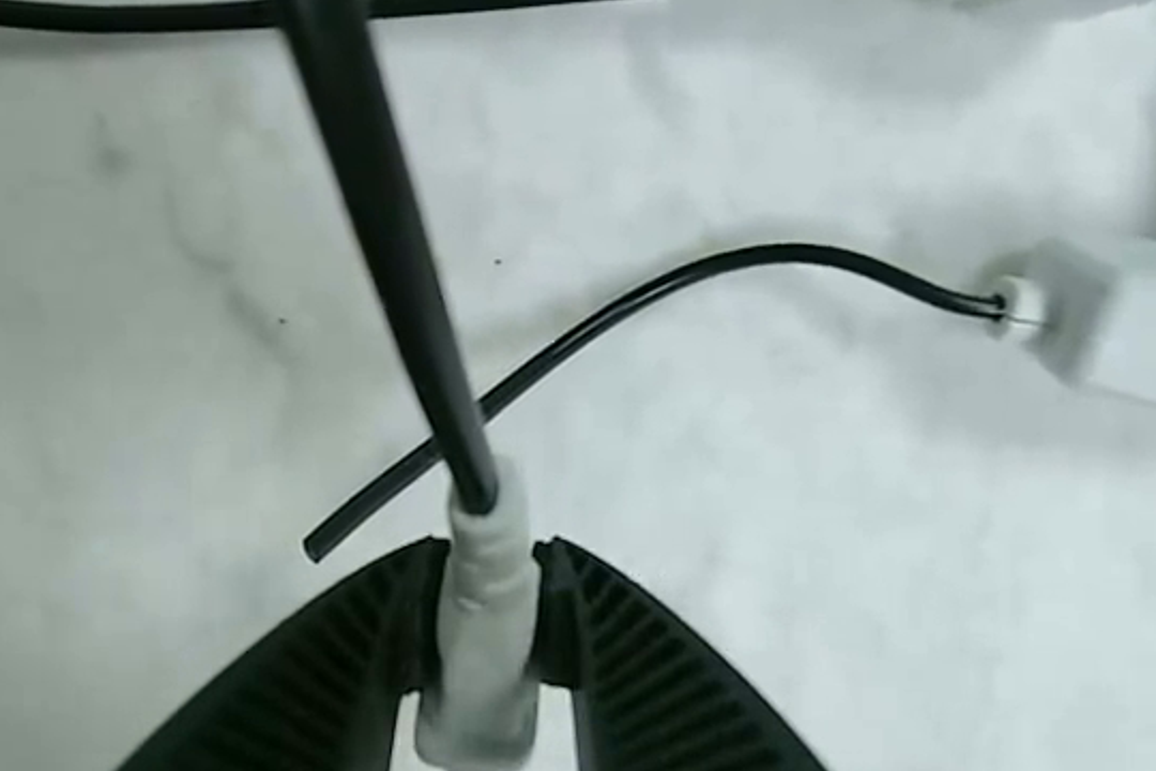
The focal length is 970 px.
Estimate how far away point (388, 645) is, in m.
0.110
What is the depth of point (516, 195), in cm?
16.3
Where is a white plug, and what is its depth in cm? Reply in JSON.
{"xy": [474, 684], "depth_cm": 12.0}
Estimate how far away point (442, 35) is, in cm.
15.7
